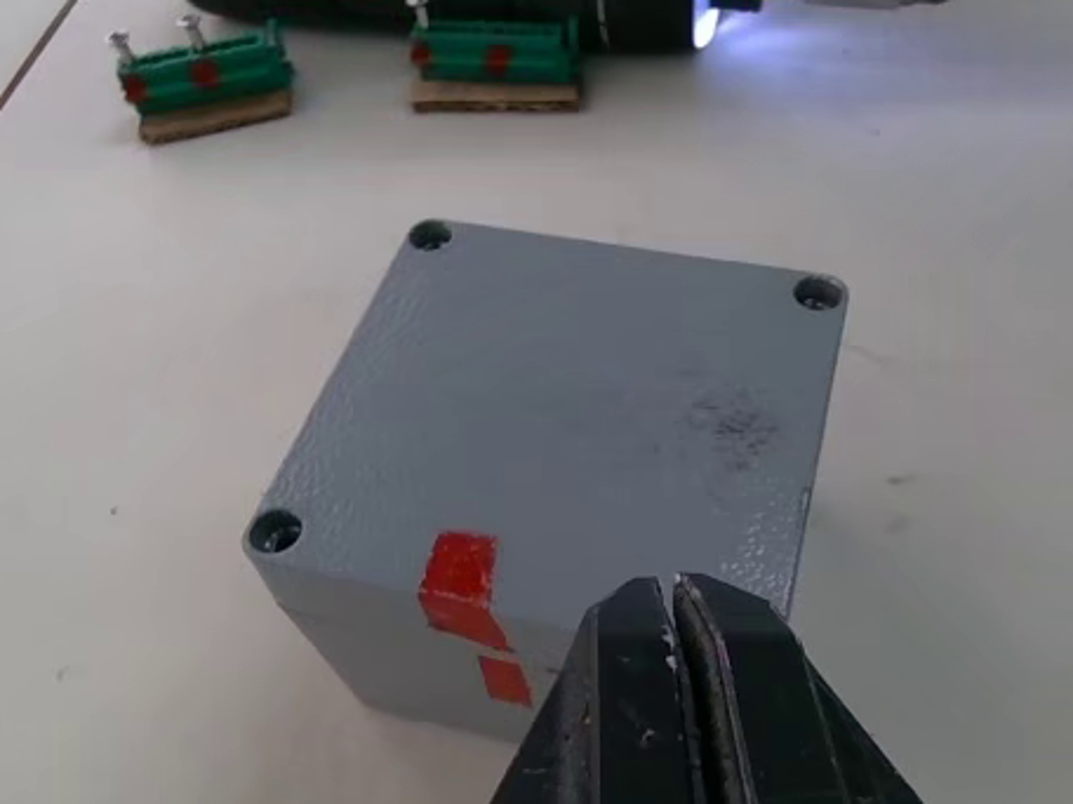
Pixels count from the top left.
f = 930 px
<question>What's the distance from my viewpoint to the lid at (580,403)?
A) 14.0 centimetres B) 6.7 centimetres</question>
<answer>A)</answer>
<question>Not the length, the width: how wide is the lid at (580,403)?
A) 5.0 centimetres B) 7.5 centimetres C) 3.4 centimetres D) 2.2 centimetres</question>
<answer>B)</answer>
